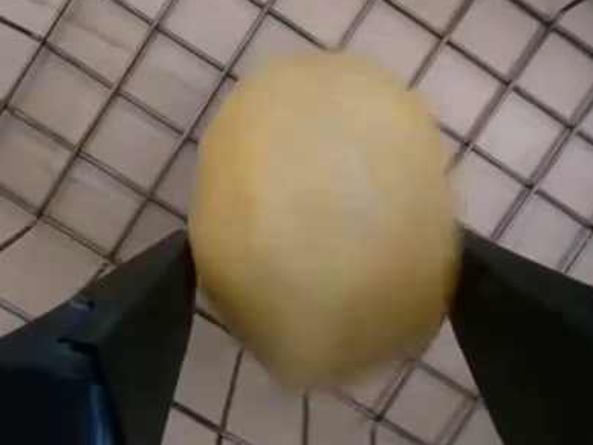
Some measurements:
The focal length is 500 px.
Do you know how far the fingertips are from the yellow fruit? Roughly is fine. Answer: 26mm
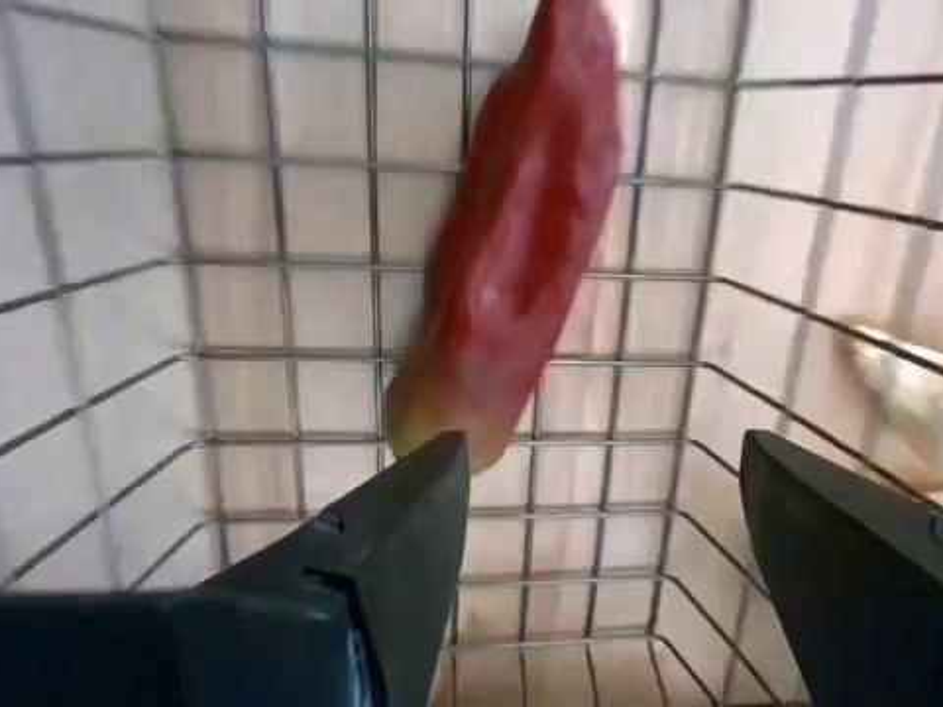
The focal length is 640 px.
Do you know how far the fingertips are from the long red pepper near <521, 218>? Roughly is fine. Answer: 69mm
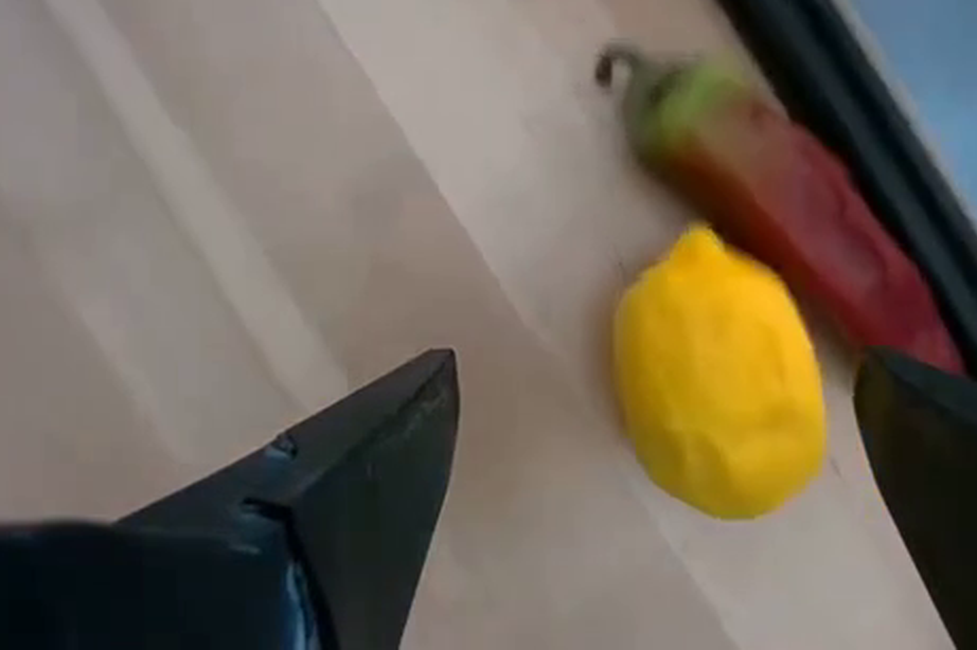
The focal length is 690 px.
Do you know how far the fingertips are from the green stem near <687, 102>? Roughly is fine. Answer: 85mm
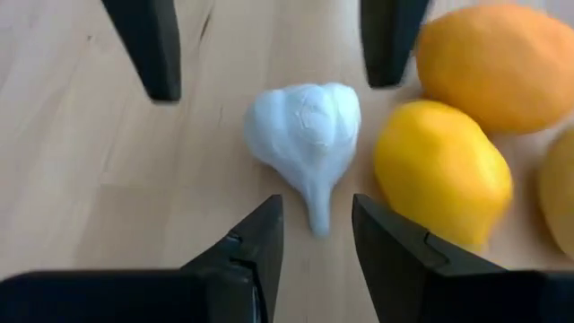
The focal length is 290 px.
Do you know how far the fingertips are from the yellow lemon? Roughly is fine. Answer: 56mm
